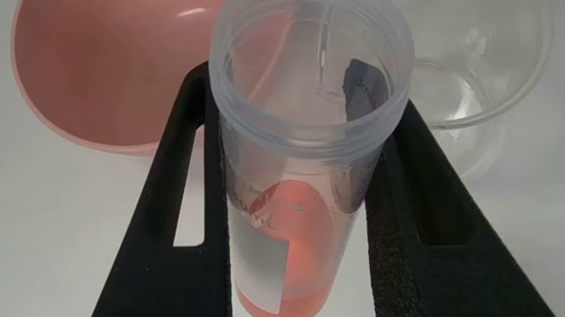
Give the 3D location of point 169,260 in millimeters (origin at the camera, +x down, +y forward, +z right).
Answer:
(14, 78, -16)

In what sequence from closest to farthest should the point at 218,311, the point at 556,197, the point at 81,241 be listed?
1. the point at 218,311
2. the point at 556,197
3. the point at 81,241

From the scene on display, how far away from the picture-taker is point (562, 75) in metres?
0.296

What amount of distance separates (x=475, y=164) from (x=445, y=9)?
84 mm

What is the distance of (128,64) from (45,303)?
0.148 meters

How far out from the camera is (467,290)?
0.075m

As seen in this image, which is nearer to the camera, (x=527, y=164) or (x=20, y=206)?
(x=527, y=164)

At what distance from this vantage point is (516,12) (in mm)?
209

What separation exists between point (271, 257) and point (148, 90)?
228 mm

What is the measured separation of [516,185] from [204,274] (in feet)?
0.807

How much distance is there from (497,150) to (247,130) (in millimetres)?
233

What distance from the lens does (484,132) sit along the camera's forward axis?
11.64 inches

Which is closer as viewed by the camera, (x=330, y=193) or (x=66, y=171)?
(x=330, y=193)

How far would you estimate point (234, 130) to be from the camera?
0.093 m

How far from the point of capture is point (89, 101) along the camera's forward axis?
0.990 ft

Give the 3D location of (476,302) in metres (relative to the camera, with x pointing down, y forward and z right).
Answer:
(0.018, 0.073, 0.024)

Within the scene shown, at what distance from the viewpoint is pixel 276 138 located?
89mm

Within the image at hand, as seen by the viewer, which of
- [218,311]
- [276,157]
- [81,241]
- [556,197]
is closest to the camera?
[218,311]

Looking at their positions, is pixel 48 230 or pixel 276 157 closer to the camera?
pixel 276 157

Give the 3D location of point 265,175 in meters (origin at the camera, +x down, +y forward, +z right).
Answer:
(0.003, 0.099, -0.003)

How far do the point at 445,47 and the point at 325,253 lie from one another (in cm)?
21.9

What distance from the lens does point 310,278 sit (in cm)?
13.4

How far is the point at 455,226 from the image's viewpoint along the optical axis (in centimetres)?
8.8
